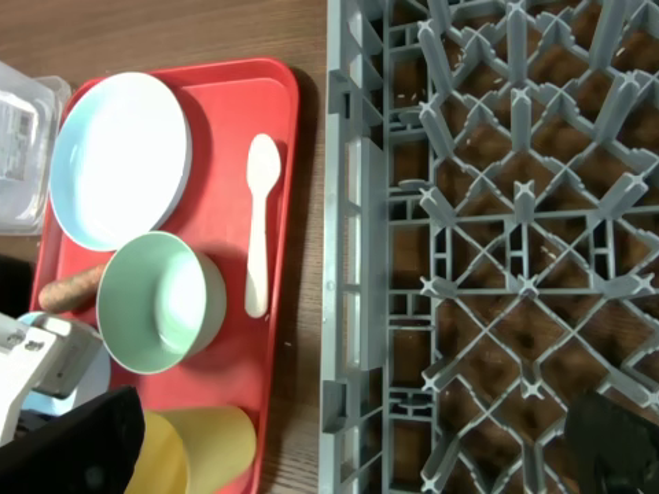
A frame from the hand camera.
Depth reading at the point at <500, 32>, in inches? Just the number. 12.5
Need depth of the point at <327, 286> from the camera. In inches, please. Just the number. 10.3
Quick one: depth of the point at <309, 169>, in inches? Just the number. 15.3
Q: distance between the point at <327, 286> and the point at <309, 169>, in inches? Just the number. 6.2
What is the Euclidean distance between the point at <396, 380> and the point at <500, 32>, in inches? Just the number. 10.6
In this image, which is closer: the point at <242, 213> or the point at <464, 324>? point at <464, 324>
